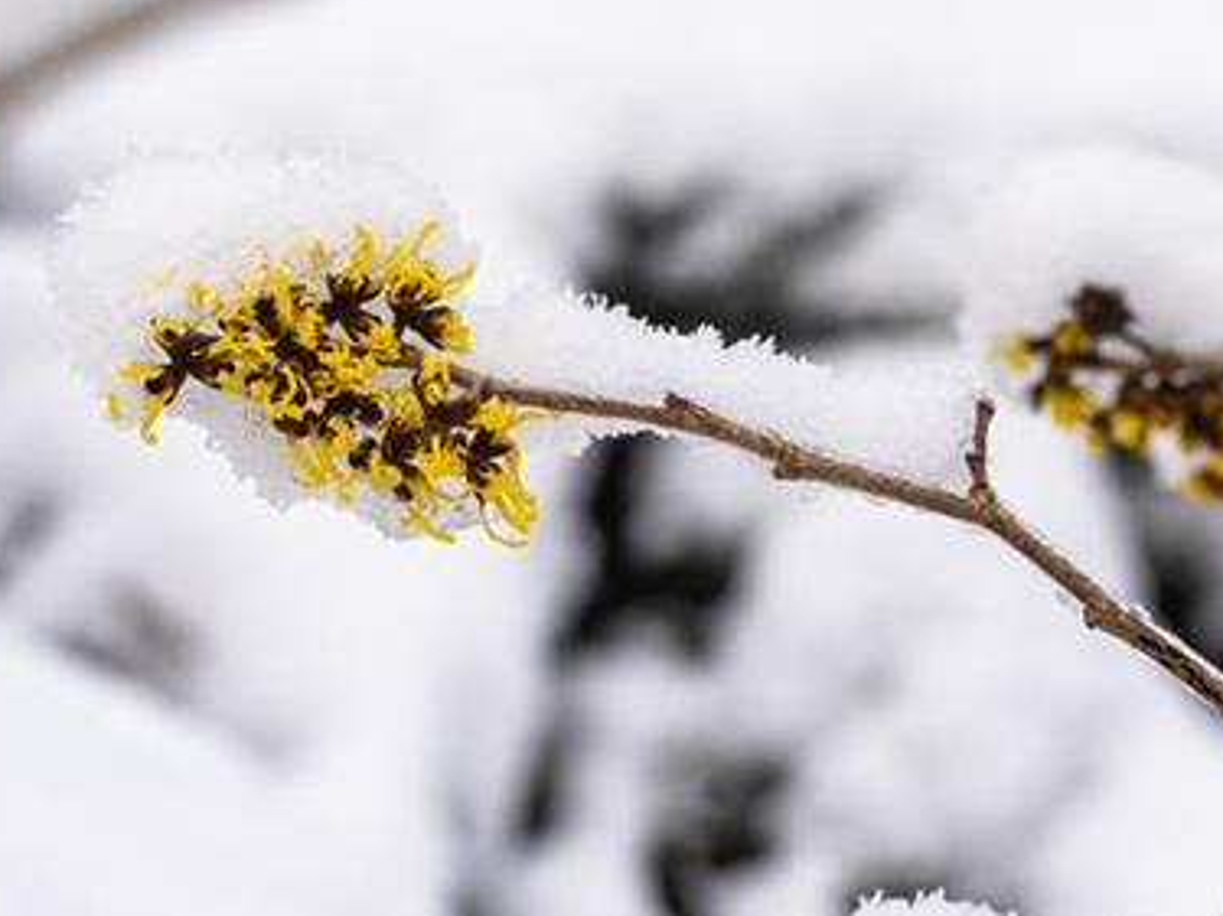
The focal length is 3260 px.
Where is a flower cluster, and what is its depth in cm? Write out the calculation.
Pixel: (350, 379)
Opposite edges: (187, 295), (533, 497)
Span in pixels = sqrt((533 - 187)^2 + (497 - 295)^2) = 401 px
True span ≈ 4.5 cm
Depth = focal length * true span / span in pixels = 3260 * 4.5 / 401 = 36.6 cm
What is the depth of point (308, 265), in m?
0.37
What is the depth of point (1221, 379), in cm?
45.3
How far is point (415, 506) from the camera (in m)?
0.37
